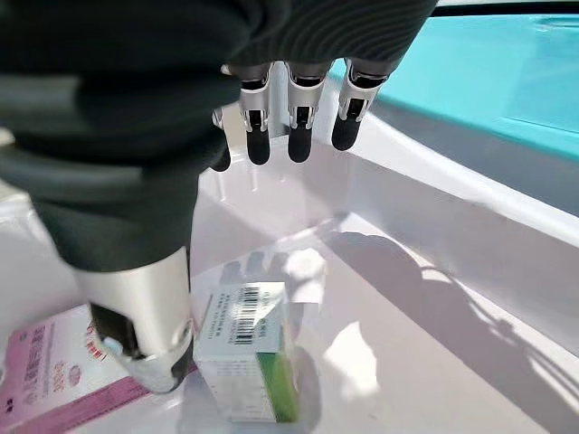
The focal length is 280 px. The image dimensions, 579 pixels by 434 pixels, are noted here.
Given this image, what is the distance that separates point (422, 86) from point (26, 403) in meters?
0.248

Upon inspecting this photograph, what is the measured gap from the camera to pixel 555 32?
87mm

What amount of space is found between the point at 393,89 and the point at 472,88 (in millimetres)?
43

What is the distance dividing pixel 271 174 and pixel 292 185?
2.3 cm

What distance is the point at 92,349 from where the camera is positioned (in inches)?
6.03

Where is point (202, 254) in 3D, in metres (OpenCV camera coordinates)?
(-0.067, 0.029, 0.226)

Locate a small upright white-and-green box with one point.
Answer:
[244, 348]

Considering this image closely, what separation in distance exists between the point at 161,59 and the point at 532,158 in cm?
13.0

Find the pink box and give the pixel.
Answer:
(55,372)

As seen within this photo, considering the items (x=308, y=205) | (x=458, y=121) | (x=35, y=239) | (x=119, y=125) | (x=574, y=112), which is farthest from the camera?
(x=308, y=205)

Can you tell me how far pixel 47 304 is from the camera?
0.621ft

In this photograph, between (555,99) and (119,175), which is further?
(555,99)

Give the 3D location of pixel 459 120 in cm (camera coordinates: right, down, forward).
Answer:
(7.7, -4.3, 12.3)

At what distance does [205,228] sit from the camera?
8.71 inches

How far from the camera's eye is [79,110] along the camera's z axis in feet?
0.131

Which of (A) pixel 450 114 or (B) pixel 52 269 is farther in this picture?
(B) pixel 52 269

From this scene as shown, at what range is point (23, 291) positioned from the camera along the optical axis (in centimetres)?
18.1

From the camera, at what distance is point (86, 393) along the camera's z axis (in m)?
0.141

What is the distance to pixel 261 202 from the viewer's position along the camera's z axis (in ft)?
0.771
